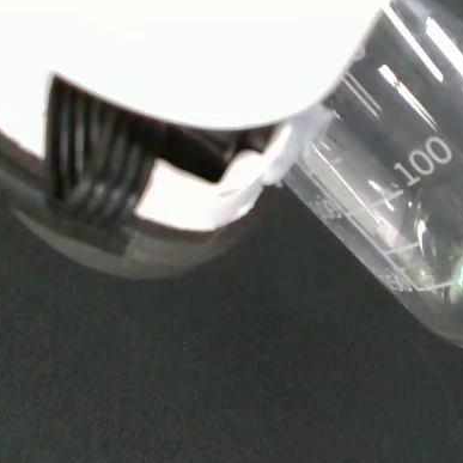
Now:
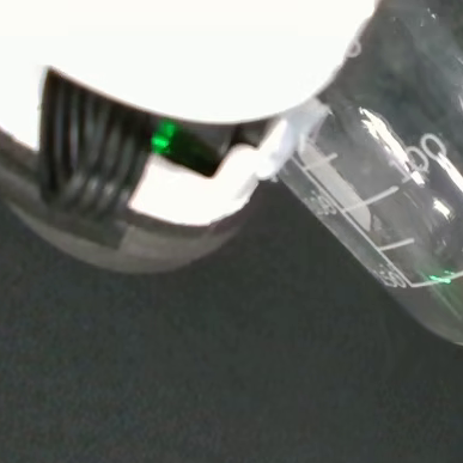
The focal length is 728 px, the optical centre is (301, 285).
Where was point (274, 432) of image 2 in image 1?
out of view
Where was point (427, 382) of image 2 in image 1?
out of view
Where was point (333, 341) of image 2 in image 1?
[392, 429]
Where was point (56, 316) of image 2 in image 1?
[83, 397]
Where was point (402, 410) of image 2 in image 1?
out of view
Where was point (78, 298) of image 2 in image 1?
[106, 377]
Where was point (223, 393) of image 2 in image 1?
out of view
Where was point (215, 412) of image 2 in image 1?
out of view
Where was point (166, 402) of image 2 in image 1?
out of view
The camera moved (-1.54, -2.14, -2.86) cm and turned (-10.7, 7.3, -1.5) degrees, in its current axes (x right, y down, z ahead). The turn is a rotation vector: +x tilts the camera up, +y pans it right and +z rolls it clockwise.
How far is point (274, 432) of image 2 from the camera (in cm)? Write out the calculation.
Match in image 1: out of view, so can't triangulate
Estimated depth ≈ 30.7 cm
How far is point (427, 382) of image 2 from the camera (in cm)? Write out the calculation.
Match in image 1: out of view, so can't triangulate
Estimated depth ≈ 32.8 cm
